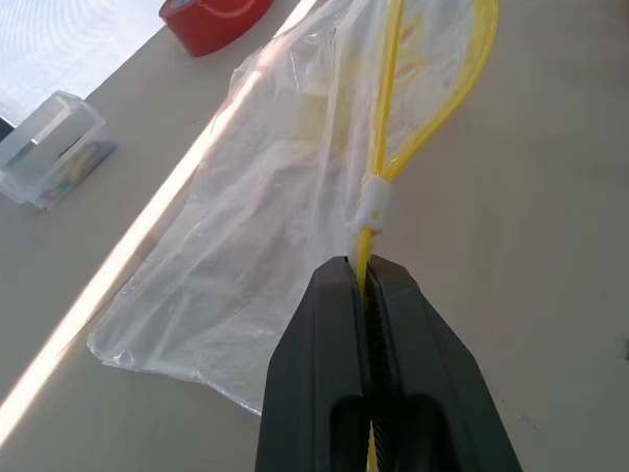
### Do you see a small white slider anywhere?
Yes

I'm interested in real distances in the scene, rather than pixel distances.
### Compute the norm of the vector from the spot at 466,260 to the spot at 322,299. Reply in plain English.
About 7.4 centimeters.

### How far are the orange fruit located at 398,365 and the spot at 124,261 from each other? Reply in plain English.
The camera can't see the orange fruit from here.

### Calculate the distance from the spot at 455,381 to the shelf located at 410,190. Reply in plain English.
There isn't a shelf in this view.

